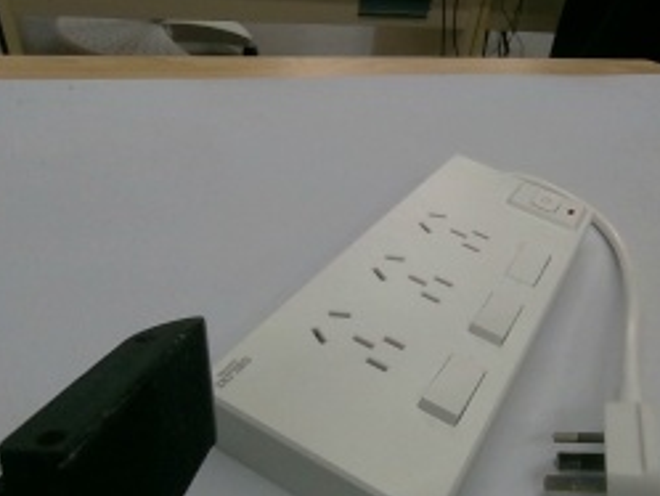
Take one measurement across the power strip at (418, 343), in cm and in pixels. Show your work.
True size ≈ 8.4 cm
Endpoints: (305, 287), (507, 387)
Size in pixels = √((507 - 305)² + (387 - 287)²) = 225 px
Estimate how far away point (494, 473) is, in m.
0.203
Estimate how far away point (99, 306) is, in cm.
22.8
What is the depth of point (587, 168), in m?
0.404
